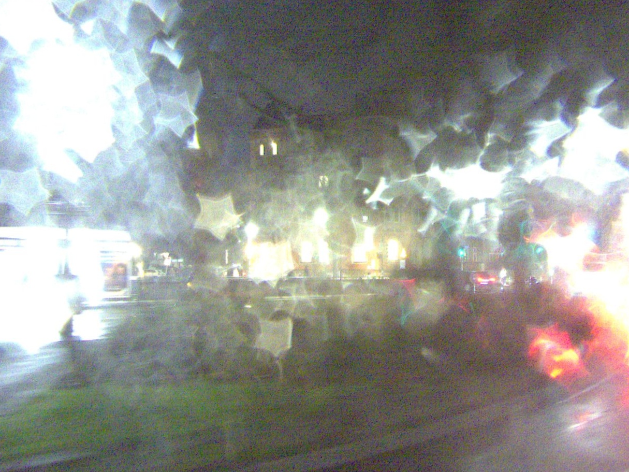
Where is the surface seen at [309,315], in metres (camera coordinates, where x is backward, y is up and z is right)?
(-8.72, -1.32, -0.09)

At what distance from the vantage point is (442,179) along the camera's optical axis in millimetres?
10574

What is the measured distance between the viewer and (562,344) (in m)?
8.13

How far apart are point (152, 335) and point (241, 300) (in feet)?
10.9

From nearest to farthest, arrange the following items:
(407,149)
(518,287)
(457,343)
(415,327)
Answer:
(457,343)
(415,327)
(407,149)
(518,287)

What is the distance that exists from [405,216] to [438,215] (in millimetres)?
45588

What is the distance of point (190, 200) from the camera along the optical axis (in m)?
6.65

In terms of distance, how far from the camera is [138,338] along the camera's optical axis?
24.9 feet

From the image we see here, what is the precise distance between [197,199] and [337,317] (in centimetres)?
318

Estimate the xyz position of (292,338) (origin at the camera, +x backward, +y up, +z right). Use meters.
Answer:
(-7.35, -1.43, -0.32)

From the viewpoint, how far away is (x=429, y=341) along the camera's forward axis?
7552 mm

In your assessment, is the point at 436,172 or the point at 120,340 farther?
the point at 436,172

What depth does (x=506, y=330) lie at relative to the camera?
824cm

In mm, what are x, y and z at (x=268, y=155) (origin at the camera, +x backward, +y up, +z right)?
(-59079, 8903, -5345)

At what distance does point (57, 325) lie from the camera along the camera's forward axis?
451 inches

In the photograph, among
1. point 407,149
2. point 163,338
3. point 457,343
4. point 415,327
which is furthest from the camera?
point 407,149

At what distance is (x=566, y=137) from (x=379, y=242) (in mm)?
25485

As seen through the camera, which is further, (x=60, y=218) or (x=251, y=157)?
(x=251, y=157)

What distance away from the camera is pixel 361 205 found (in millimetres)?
55129

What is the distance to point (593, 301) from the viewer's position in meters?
12.8

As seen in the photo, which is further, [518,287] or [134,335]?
[518,287]

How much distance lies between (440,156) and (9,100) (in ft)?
25.2

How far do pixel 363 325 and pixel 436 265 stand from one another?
2.83 metres
